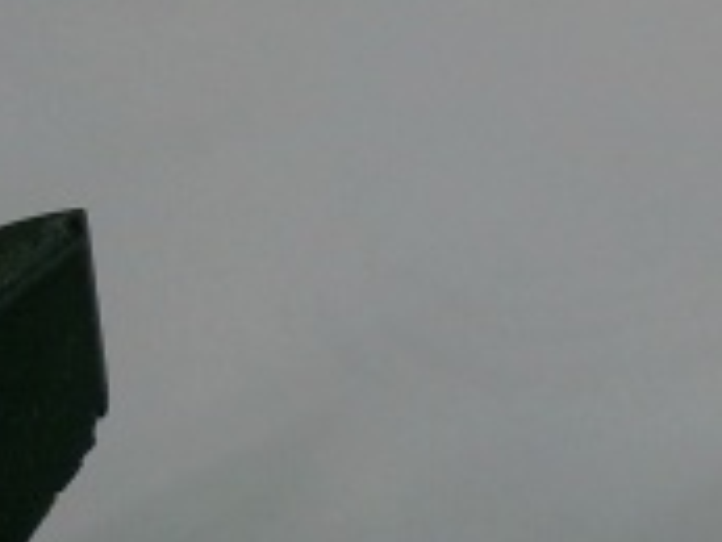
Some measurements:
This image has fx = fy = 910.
[request] Work out how far point (127, 60) is from the camera's viewpoint.
[A] 44.0 cm
[B] 29.2 cm
[reply] B
[request] Work out how far point (436, 398) is from the camera's viewpoint.
[A] 27.8 cm
[B] 19.7 cm
[reply] B
[request] Work out how far point (64, 260) is from the camera's viewpoint.
[A] 4.1 cm
[B] 5.8 cm
[C] 8.2 cm
[reply] C
[request] Work out how far point (369, 343) is from the camera's viewpoint.
[A] 10.1 cm
[B] 20.7 cm
[C] 29.8 cm
[D] 14.4 cm
[reply] B
[request] Work out how far point (490, 343) is from the camera's viewpoint.
[A] 13.5 cm
[B] 31.5 cm
[C] 8.9 cm
[D] 20.6 cm
[reply] D
